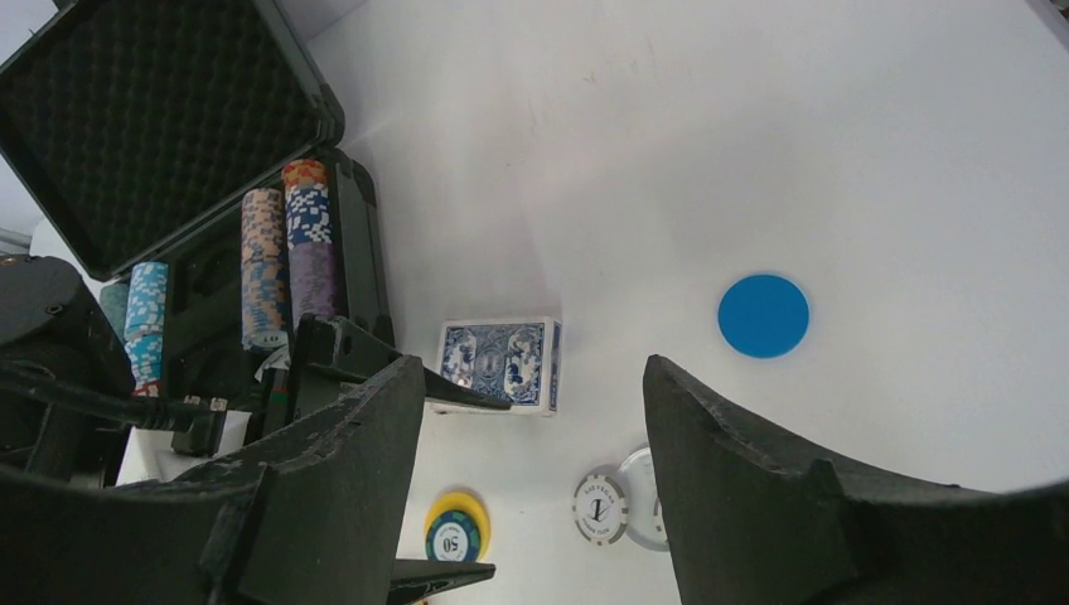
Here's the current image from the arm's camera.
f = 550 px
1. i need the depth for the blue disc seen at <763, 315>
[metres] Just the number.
0.319
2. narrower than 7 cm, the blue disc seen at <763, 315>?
Yep.
